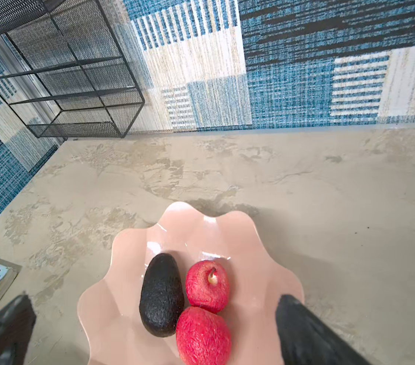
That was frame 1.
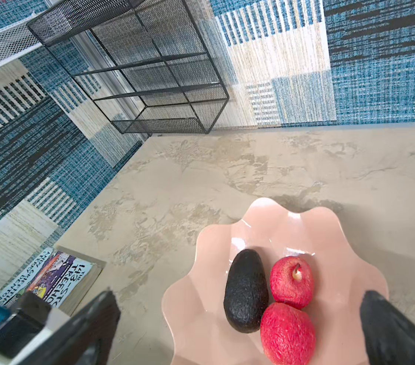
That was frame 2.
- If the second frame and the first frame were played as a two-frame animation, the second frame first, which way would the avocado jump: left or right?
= left
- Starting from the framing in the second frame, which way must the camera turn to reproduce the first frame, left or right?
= right
